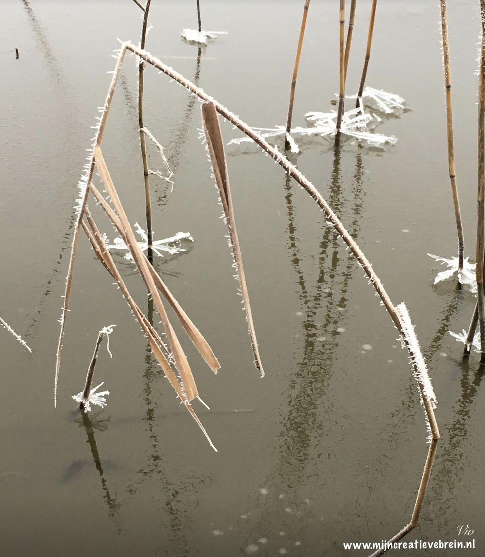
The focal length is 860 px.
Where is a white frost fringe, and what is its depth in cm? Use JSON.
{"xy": [200, 35], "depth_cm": 219.5}
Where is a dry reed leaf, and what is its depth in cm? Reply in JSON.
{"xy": [229, 210], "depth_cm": 71.6}
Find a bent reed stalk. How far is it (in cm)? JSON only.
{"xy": [308, 187], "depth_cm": 73.4}
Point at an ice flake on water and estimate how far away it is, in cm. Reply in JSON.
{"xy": [156, 246], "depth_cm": 139.9}
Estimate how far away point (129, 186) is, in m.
1.546
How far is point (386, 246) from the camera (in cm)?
141.3
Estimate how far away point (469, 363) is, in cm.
119.4
